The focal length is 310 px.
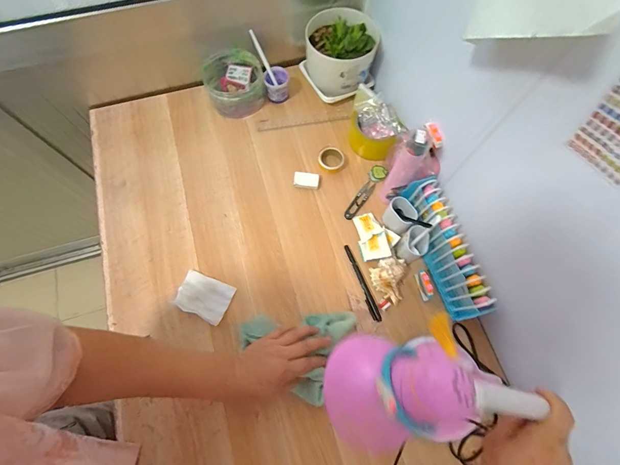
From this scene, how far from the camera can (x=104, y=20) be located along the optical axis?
509 mm

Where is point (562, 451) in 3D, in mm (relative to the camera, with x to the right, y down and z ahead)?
(236, 205, 286)

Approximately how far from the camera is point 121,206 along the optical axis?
1.925 ft

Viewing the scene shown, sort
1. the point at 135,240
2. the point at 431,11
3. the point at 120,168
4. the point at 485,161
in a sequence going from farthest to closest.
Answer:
the point at 120,168, the point at 135,240, the point at 431,11, the point at 485,161

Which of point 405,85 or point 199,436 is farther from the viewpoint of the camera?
point 405,85

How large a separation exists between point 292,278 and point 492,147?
36.2 centimetres

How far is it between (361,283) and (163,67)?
59.5cm

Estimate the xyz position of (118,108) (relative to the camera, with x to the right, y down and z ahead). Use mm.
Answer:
(-403, -261, 646)

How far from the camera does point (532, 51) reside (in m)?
0.306

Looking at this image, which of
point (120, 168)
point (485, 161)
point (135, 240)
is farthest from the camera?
point (120, 168)

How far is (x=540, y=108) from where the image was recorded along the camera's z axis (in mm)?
331

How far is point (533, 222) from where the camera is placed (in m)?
0.421

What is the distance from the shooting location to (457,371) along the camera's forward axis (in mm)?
242

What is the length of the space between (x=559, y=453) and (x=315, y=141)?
0.565m

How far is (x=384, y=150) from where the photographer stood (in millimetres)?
591

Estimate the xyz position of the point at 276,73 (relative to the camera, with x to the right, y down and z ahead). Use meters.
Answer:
(-0.071, -0.334, 0.646)

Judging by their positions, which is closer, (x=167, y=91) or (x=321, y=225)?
(x=321, y=225)

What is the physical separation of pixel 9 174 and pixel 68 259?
1.842 feet

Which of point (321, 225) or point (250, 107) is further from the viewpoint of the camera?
point (250, 107)

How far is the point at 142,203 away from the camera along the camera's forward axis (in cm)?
58.3

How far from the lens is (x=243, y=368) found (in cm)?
42.8

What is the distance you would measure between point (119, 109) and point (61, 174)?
38.0 centimetres

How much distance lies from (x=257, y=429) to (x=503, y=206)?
49.3 cm
